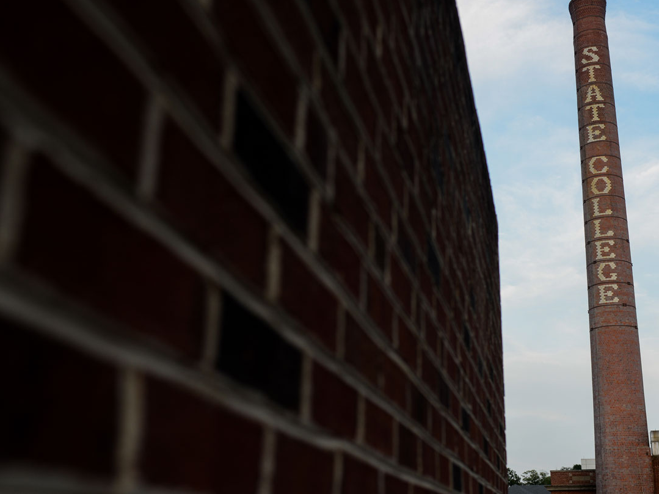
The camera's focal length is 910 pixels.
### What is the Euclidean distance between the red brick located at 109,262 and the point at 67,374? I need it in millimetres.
around 73mm

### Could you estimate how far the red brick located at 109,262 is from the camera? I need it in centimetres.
around 54cm

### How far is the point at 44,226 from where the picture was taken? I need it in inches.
around 19in

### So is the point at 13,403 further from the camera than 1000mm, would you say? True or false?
false

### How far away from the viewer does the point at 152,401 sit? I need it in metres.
around 0.57m

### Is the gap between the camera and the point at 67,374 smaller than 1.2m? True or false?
true

